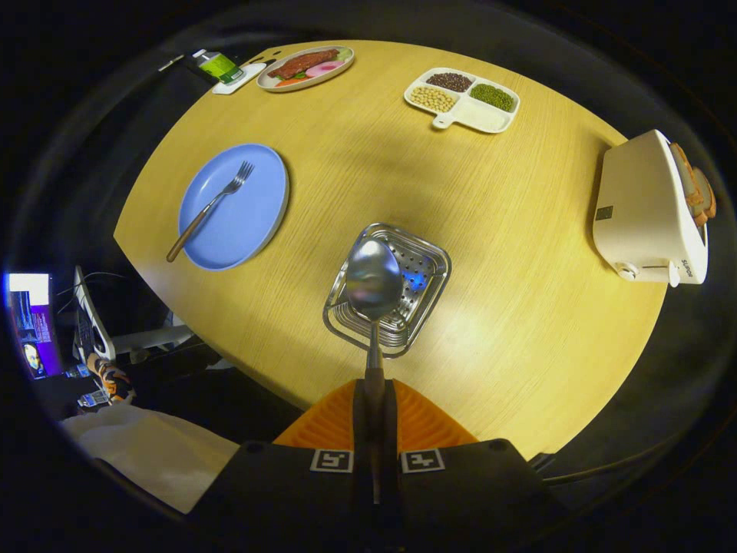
Which is at a greater distance from the camera, the spot at pixel (452, 214) or the spot at pixel (205, 229)? Use a full sentence.
Ranking the spot at pixel (452, 214) and the spot at pixel (205, 229) by depth, the farther comes out as the spot at pixel (205, 229).
So which is further, the plate at (235, 206) or the holder at (417, 264)? Use a full sentence.
Of the pair the plate at (235, 206) and the holder at (417, 264), the one farther out is the plate.
Less than 20 inches from the camera: is that where the spot at pixel (299, 243) is?
yes
Who's closer to the camera, the spot at pixel (552, 283) or the spot at pixel (286, 365)? Use a full sentence.
Between the spot at pixel (552, 283) and the spot at pixel (286, 365), the lens is nearest to the spot at pixel (552, 283).
How far into the scene is the spot at pixel (293, 282), counting from the camera? Tell me briefly.
The depth of the spot at pixel (293, 282) is 11.8 inches.
I need the actual distance from the plate at (235, 206) to the spot at pixel (299, 243), not the on-screen one. Use a full sentence.
Between the plate at (235, 206) and the spot at pixel (299, 243), the distance is 5.1 inches.
I'd like the distance from the camera to the spot at pixel (325, 259). Use a full sentence.
The camera depth at the spot at pixel (325, 259) is 11.5 inches.
